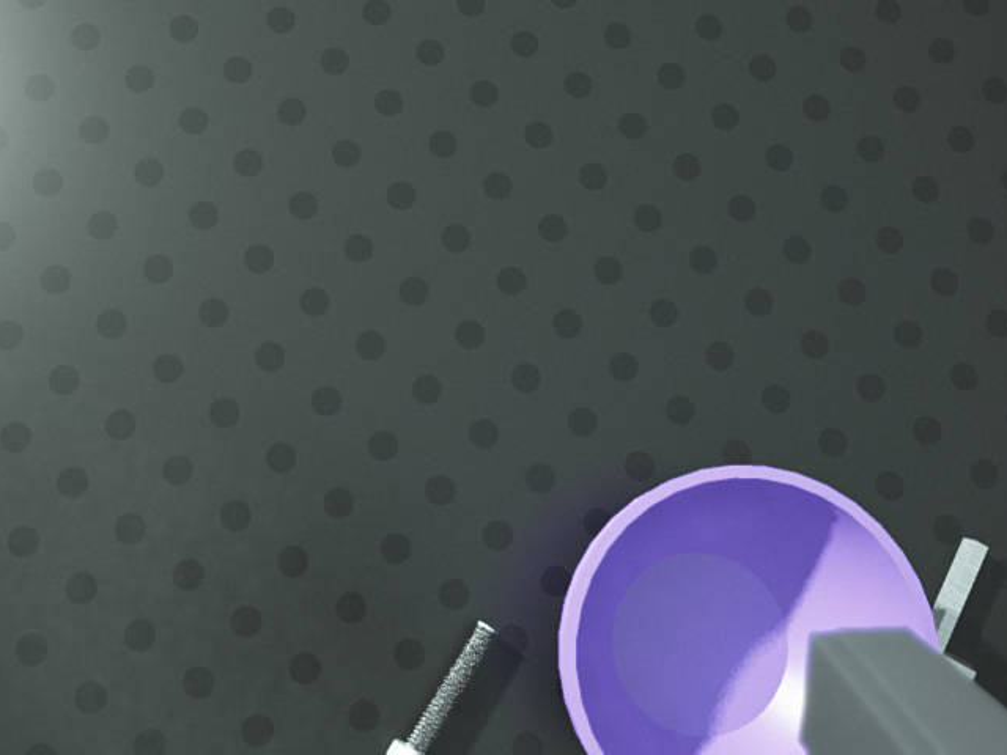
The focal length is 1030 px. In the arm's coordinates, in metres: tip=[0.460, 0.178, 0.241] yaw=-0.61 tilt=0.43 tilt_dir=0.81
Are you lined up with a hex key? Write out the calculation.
Hex key: pixel (957, 596)
Spot straight below the gripper: (325, 585)
Offset right in the picture ≈ 0.172 m
Offset up in the picture ≈ -0.008 m
Picture right, in the arm's axes = (cos(yaw), sin(yaw)) = (cos(-0.61), sin(-0.61)) = (0.820, -0.573)
Picture up, in the arm's axes = (-sin(yaw), cos(yaw)) = (0.573, 0.820)
Move = offset right × picture right + offset up × picture up = 0.172 × (0.820, -0.573) + (-0.008) × (0.573, 0.820) = (0.136, -0.105) m
Goal = tip + move = (0.460, 0.178) + (0.136, -0.105) = (0.596, 0.073) m
Distance to move = √(0.136² + (-0.105)²) = 0.172 m
Lined up (within 0.02 m)? 0.172 ≥ 0.02, so no
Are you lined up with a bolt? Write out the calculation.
Bolt: pixel (446, 696)
Spot straight below the gripper: (325, 585)
Offset right in the picture ≈ 0.030 m
Offset up in the picture ≈ -0.029 m
Picture right, in the arm's axes = (cos(yaw), sin(yaw)) = (cos(-0.61), sin(-0.61)) = (0.820, -0.573)
Picture up, in the arm's axes = (-sin(yaw), cos(yaw)) = (0.573, 0.820)
Move = offset right × picture right + offset up × picture up = 0.030 × (0.820, -0.573) + (-0.029) × (0.573, 0.820) = (0.008, -0.041) m
Goal = tip + move = (0.460, 0.178) + (0.008, -0.041) = (0.468, 0.137) m
Distance to move = √(0.008² + (-0.041)²) = 0.042 m
Lined up (within 0.02 m)? 0.042 ≥ 0.02, so no
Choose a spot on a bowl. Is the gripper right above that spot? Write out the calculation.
Bowl: pixel (721, 611)
Spot straight below the gripper: (325, 585)
Offset right in the picture ≈ 0.107 m
Offset up in the picture ≈ -0.010 m
Picture right, in the arm's axes = (cos(yaw), sin(yaw)) = (cos(-0.61), sin(-0.61)) = (0.820, -0.573)
Picture up, in the arm's axes = (-sin(yaw), cos(yaw)) = (0.573, 0.820)
Move = offset right × picture right + offset up × picture up = 0.107 × (0.820, -0.573) + (-0.010) × (0.573, 0.820) = (0.082, -0.070) m
Goal = tip + move = (0.460, 0.178) + (0.082, -0.070) = (0.542, 0.108) m
Distance to move = √(0.082² + (-0.070)²) = 0.108 m
Lined up (within 0.02 m)? 0.108 ≥ 0.02, so no
